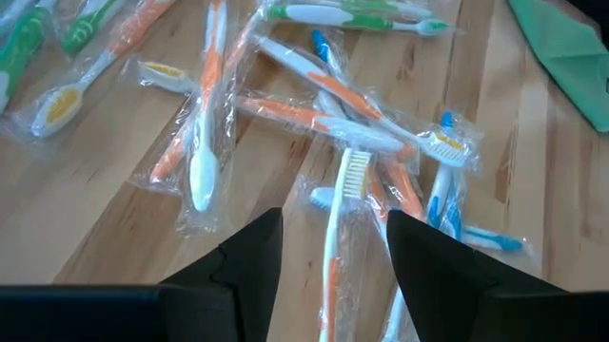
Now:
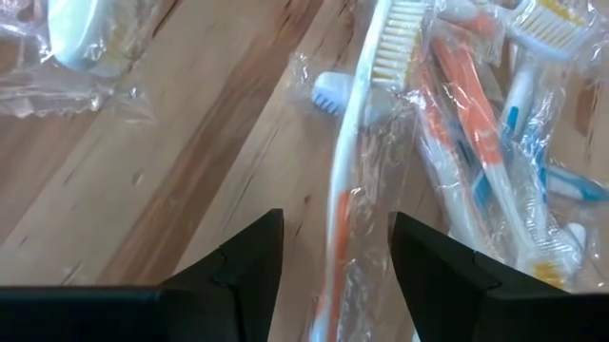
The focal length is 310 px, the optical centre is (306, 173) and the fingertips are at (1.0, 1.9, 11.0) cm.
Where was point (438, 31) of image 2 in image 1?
[381, 158]
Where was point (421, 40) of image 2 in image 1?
[369, 168]
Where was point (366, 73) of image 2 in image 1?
[340, 191]
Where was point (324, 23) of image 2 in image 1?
[314, 153]
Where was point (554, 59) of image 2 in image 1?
[455, 166]
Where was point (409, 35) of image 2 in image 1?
[361, 171]
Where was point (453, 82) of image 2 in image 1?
[394, 186]
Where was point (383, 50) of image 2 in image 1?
[347, 180]
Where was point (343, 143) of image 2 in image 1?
[330, 229]
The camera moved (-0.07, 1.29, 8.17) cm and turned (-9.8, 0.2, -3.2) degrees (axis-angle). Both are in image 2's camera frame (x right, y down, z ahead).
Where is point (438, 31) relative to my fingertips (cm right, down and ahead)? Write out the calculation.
In image 1: (381, 158)
Lens distortion: small
Without the rotation = (381, 158) rotated by (9.8, -0.2, 3.2) degrees = (384, 108)
Disparity in y = 108 - 31 = 77 px
Pixels from centre = 108 - 173 = -65 px
Depth = (focal length * move down - pixels from centre * move ahead) / disparity = (310 * 1.29 - (-65) * 8.17) / 77 = (399.9 - (-531.05)) / 77 = 930.95 / 77 = 12.1 cm
Right of the camera = (x - centre x) * depth / focal length = (438 - 306) * 12.1 / 310 = 5.2 cm
Down from the camera = (y - centre y) * depth / focal length = (31 - 173) * 12.1 / 310 = -5.5 cm
Offset = (right, down, depth) - fingertips = (5.2, -5.5, 12.1) - (1.0, 1.9, 11.0) = (4.2, -7.4, 1.1) cm
Would the fingertips close on that exact spot? no
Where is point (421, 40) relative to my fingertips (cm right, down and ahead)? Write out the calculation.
In image 1: (369, 168)
Lens distortion: small
Without the rotation = (369, 168) rotated by (9.8, -0.2, 3.2) degrees = (371, 118)
Disparity in y = 118 - 40 = 78 px
Pixels from centre = 118 - 173 = -55 px
Depth = (focal length * move down - pixels from centre * move ahead) / disparity = (310 * 1.29 - (-55) * 8.17) / 78 = (399.9 - (-449.35)) / 78 = 849.25 / 78 = 10.9 cm
Right of the camera = (x - centre x) * depth / focal length = (421 - 306) * 10.9 / 310 = 4.0 cm
Down from the camera = (y - centre y) * depth / focal length = (40 - 173) * 10.9 / 310 = -4.7 cm
Offset = (right, down, depth) - fingertips = (4.0, -4.7, 10.9) - (1.0, 1.9, 11.0) = (3.0, -6.6, -0.1) cm
Would the fingertips close on that exact spot? no
